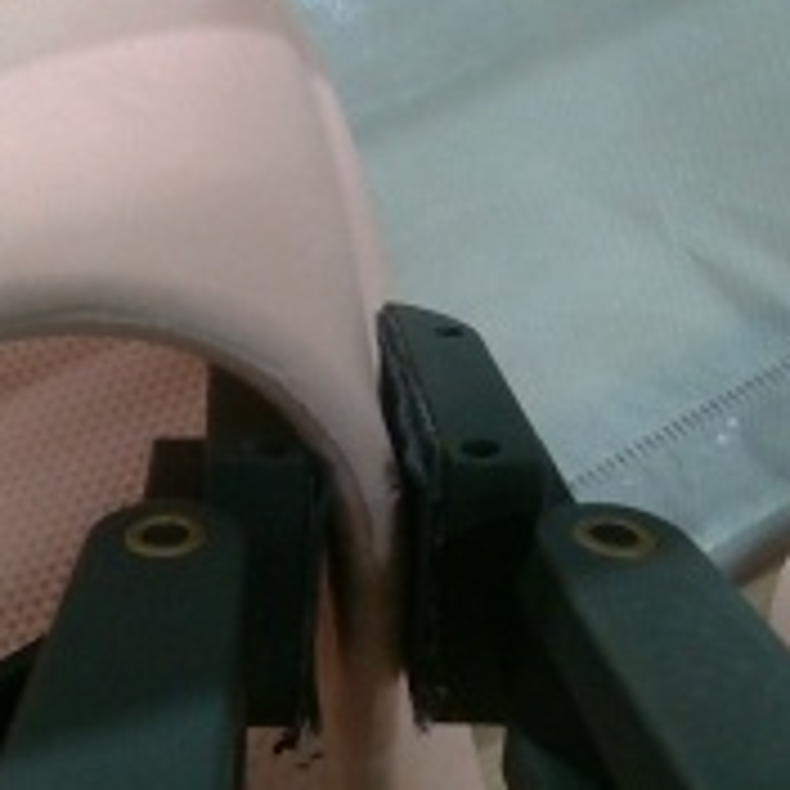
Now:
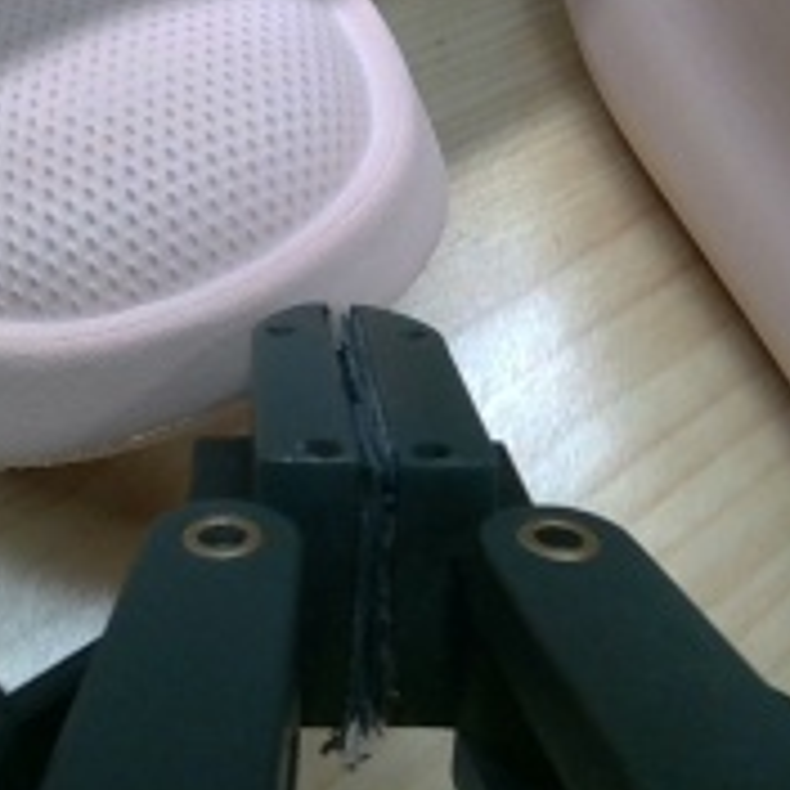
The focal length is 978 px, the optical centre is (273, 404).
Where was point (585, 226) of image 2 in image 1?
out of view
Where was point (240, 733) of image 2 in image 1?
on the gripper
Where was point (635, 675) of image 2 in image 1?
on the gripper
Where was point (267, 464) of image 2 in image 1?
on the gripper
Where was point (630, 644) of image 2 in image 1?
on the gripper
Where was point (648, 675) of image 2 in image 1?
on the gripper
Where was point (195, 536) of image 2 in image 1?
on the gripper
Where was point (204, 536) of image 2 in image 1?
on the gripper
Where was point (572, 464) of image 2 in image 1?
out of view
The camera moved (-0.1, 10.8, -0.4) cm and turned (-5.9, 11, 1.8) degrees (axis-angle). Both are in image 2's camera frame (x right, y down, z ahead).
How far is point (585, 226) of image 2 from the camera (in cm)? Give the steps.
Match in image 1: out of view, so can't triangulate
Depth by eye ≈ 16.1 cm
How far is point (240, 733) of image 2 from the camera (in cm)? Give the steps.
Match in image 1: it moves with the camera, so can't triangulate
Depth by eye ≈ 5.6 cm
